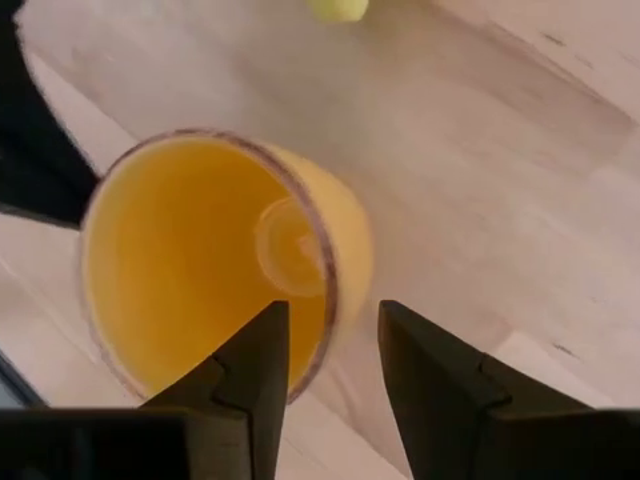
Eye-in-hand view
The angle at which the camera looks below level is 71°.
